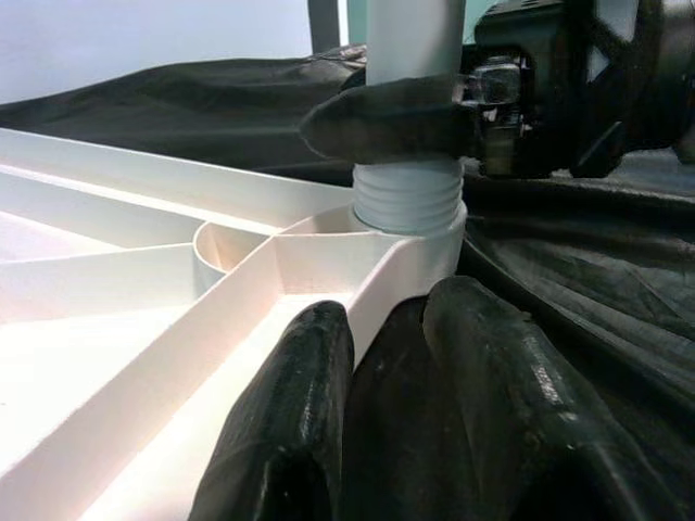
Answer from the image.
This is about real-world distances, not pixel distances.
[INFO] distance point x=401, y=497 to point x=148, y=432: 74 millimetres
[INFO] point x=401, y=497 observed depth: 125 millimetres
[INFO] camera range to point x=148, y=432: 124 millimetres
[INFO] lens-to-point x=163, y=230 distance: 211 millimetres
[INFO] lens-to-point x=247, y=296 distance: 163 millimetres
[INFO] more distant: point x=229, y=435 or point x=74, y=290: point x=74, y=290
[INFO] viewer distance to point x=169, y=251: 177 millimetres
